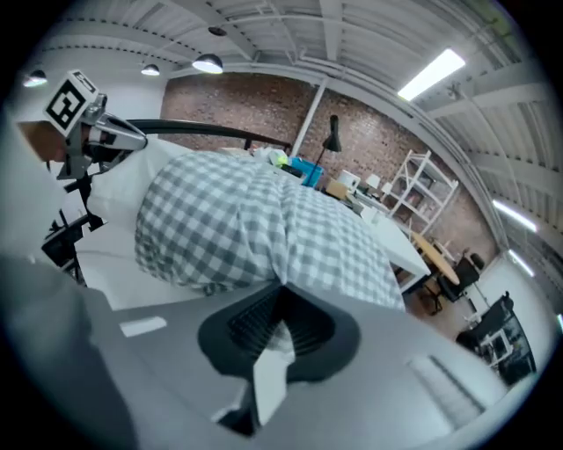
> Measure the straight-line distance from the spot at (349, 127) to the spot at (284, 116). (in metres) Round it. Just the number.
1.4
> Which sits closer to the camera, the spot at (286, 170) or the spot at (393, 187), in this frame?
spot at (286, 170)
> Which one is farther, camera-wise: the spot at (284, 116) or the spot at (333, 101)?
spot at (284, 116)
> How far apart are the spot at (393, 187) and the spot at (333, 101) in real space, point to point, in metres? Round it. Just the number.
2.2
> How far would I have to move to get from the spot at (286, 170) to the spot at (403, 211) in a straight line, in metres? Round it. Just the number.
3.2
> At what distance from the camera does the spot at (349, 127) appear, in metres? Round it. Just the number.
2.2
